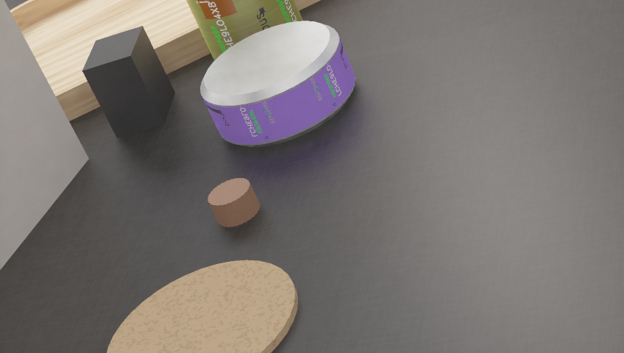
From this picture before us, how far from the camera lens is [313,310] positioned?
2.255ft

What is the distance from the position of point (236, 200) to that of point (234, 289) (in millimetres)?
66

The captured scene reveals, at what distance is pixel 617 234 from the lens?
65.0 centimetres

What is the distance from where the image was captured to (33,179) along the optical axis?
2.837ft

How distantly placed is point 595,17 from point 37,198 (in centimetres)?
33.2

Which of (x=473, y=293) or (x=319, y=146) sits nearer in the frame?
(x=473, y=293)

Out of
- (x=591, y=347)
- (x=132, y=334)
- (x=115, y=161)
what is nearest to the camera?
(x=591, y=347)

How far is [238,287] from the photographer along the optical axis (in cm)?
71.9

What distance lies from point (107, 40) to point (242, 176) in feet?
0.521

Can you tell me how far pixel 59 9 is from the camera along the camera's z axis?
1.137 metres

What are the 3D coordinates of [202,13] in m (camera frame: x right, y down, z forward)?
(-0.066, -0.098, 0.906)

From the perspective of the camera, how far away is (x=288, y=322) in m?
0.682

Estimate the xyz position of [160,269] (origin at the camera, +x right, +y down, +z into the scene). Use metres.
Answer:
(-0.078, 0.048, 0.769)

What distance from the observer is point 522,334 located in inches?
24.30

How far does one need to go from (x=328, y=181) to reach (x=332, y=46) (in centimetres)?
9.2

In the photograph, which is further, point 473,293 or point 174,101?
point 174,101

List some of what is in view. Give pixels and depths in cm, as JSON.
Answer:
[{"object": "can", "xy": [278, 84], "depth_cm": 81.6}]

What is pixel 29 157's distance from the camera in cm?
86.3
